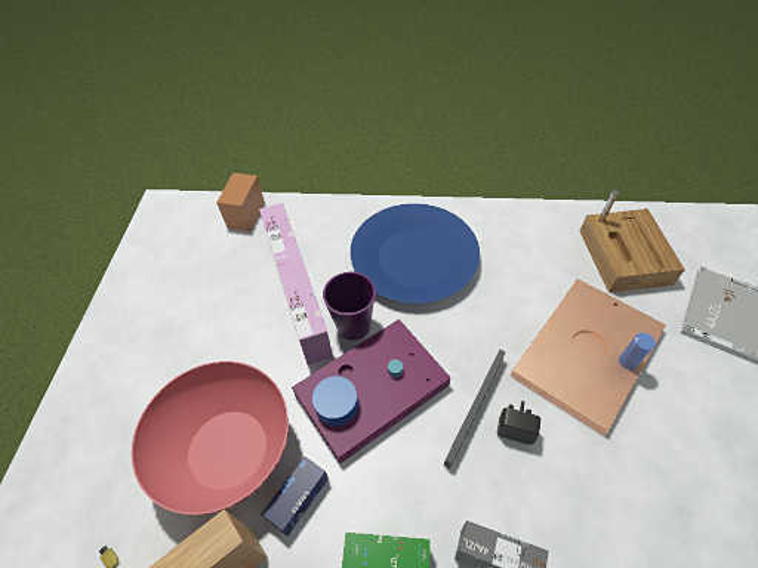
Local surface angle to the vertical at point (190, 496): 36 deg
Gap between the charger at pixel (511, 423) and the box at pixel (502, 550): 4.6 inches
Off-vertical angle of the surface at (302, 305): 90 deg
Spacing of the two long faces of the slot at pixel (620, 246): 0.7 inches
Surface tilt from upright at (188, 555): 90 deg
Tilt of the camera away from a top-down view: 36 deg
